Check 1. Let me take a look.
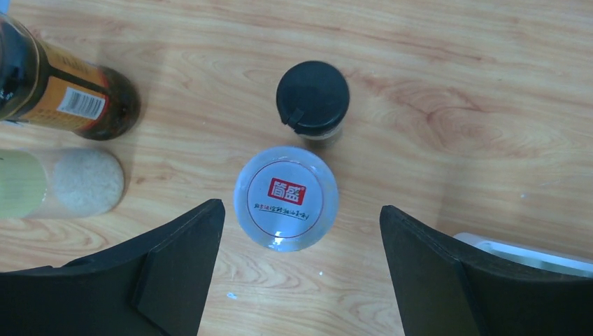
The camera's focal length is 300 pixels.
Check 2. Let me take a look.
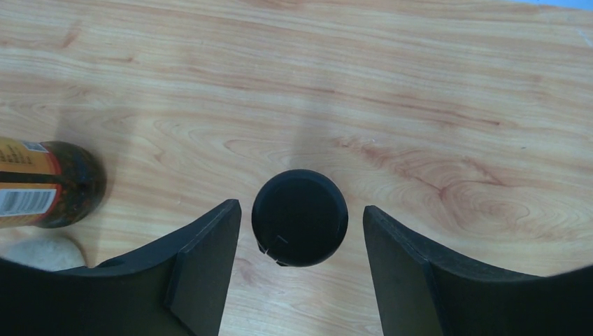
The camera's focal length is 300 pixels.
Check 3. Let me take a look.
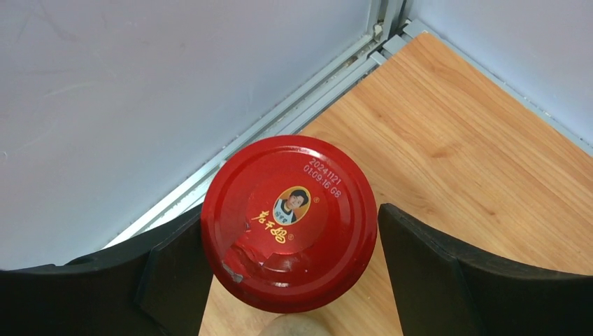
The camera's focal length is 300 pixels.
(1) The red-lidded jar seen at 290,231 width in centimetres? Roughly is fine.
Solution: 7cm
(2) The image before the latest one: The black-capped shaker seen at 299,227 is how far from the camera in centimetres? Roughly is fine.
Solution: 12cm
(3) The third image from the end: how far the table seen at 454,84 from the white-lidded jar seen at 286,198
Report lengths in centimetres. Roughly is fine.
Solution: 19cm
